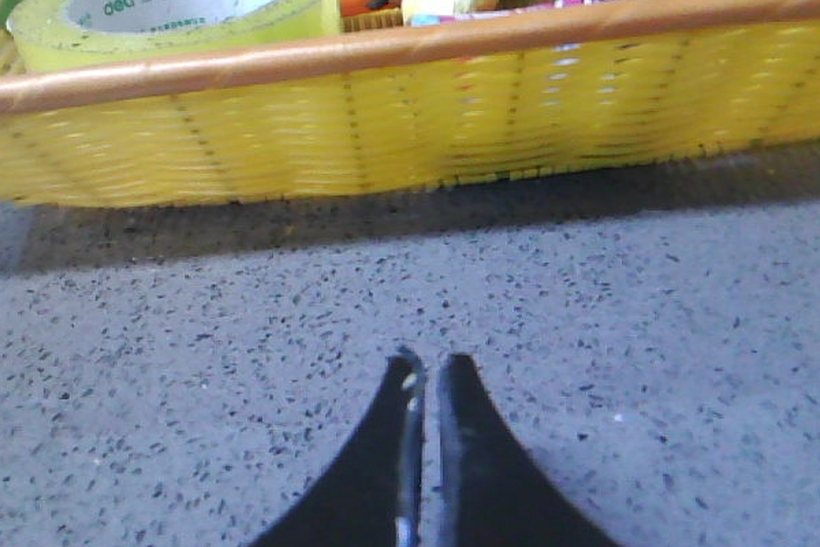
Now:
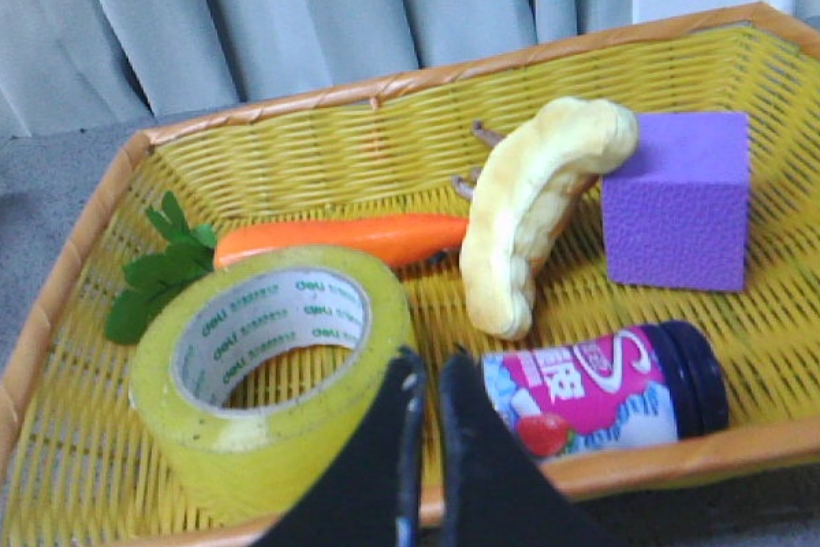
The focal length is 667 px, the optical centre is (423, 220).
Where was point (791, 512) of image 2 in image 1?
[727, 195]
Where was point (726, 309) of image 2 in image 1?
hidden
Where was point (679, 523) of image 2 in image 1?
[607, 201]
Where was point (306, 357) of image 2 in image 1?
hidden
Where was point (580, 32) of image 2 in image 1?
out of view
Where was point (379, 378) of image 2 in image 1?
[294, 20]
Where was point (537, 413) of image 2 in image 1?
hidden
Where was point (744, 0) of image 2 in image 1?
out of view
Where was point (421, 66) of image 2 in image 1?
out of view
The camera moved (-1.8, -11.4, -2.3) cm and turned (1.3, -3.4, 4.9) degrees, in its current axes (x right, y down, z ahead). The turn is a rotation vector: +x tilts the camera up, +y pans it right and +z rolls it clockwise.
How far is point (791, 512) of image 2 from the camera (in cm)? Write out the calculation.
Same point in image 1: (727, 195)
Lens distortion: small
With the camera's turn undone = (727, 195) rotated by (-1.3, 3.4, -4.9) degrees = (773, 181)
Shift in y = 181 − 512 = -331 px
Pixels from centre = 181 − 220 = -39 px
Depth = (focal length × move down − pixels from centre × move ahead) ÷ shift = (667 × (-11.4) − (-39) × (-2.3)) ÷ (-331) = (-7603.8 − 89.7) ÷ (-331) = -7693.5 ÷ (-331) = 23.2 cm
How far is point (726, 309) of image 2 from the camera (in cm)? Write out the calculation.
Same point in image 1: hidden, so can't triangulate
Estimated depth ≈ 30.6 cm
